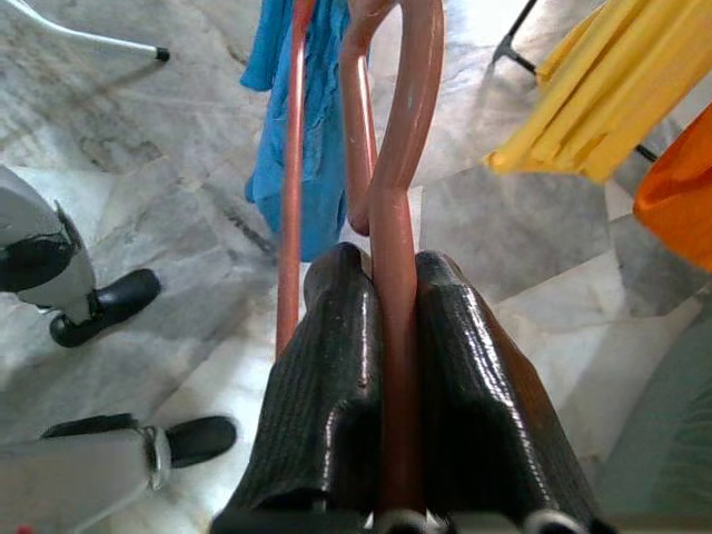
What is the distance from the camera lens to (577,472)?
2.33 inches

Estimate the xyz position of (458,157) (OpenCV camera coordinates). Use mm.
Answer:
(229, -236, 1002)

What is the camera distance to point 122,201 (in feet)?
2.782

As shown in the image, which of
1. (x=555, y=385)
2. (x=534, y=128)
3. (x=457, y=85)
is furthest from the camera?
(x=457, y=85)

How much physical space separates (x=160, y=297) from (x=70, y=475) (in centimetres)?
50.1

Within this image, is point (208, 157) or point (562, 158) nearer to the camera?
point (562, 158)

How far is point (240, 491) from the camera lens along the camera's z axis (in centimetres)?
6.1

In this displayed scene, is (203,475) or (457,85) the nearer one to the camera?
(203,475)

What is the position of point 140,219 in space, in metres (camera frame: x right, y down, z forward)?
(-0.405, -0.082, 0.840)

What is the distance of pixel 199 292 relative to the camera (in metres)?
0.805

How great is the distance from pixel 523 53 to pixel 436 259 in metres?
1.255

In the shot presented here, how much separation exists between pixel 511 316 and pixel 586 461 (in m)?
0.293

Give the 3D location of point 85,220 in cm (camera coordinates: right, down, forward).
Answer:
(-50.2, -7.8, 82.6)

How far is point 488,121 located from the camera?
1049mm

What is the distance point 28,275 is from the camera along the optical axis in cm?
45.2

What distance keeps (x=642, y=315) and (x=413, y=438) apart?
1043 millimetres

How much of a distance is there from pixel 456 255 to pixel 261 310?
403 millimetres

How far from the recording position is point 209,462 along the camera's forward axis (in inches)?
28.03

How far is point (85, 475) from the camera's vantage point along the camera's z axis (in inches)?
13.24

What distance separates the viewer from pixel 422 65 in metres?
0.079

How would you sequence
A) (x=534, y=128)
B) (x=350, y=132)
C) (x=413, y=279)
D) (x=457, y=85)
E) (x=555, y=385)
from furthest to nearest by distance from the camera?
(x=457, y=85), (x=555, y=385), (x=534, y=128), (x=350, y=132), (x=413, y=279)

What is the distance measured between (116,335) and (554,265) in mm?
854

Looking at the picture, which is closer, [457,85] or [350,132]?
[350,132]
